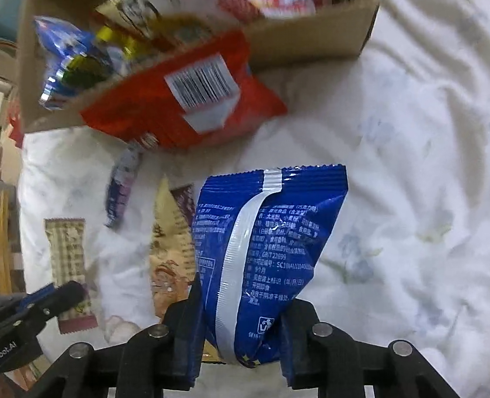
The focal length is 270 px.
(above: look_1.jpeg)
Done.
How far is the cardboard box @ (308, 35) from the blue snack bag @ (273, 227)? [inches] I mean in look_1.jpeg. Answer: 4.3 in
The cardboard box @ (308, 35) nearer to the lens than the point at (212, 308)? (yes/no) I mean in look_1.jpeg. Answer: no
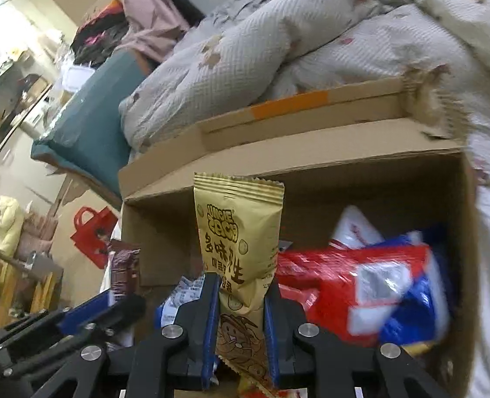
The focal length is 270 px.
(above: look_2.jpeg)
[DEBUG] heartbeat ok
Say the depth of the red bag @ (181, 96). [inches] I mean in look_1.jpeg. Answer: 4.8 in
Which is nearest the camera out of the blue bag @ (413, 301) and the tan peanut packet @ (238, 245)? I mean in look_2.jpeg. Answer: the tan peanut packet
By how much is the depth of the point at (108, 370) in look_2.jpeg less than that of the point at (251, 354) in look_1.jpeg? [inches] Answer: 0.9 in
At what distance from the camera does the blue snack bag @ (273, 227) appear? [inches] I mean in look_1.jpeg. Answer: 3.4 in
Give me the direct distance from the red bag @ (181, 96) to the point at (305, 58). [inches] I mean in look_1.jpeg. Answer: 4.0 in
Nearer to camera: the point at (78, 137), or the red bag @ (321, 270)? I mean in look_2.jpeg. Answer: the red bag @ (321, 270)
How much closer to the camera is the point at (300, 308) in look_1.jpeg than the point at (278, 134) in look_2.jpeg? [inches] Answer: 9.9 in
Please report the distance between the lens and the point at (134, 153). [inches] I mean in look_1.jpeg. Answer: 8.7 in
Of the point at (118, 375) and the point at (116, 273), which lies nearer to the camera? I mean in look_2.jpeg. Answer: the point at (118, 375)
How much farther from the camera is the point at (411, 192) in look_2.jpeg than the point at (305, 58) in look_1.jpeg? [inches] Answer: 1.2 in
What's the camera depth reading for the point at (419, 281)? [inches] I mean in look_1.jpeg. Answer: 5.0 in
